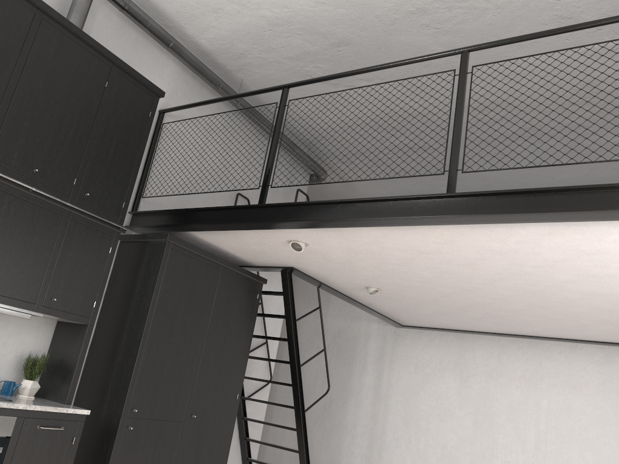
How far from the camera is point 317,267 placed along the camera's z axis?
16.5 ft

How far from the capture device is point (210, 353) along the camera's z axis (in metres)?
4.81

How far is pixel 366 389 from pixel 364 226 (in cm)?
450

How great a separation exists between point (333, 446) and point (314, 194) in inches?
151

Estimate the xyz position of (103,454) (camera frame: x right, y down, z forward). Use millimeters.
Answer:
(-1532, 1618, 3977)

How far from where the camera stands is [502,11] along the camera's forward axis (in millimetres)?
4247

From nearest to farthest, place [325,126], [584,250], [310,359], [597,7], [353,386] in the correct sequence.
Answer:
[584,250] → [597,7] → [310,359] → [325,126] → [353,386]

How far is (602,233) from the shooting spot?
3057mm

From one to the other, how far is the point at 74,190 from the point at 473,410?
529 centimetres

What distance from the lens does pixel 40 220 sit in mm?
3711

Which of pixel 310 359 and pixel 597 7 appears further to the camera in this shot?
pixel 310 359

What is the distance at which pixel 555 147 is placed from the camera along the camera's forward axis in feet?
19.8

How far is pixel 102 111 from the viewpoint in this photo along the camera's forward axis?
4.14 metres

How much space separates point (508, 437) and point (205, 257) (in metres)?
4.26

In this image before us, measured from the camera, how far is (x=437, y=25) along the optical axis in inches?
178

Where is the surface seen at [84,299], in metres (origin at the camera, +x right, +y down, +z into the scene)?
(-1.67, 0.47, 3.99)

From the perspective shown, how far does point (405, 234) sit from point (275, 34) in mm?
2492

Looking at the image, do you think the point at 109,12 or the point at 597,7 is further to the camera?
the point at 109,12

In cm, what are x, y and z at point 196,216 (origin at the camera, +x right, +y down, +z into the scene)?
(-93, -16, 439)

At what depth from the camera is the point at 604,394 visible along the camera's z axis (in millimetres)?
6014

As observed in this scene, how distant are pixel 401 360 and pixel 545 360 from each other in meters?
1.85

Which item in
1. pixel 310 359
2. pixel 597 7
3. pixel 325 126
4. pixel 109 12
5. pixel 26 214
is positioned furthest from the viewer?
pixel 325 126
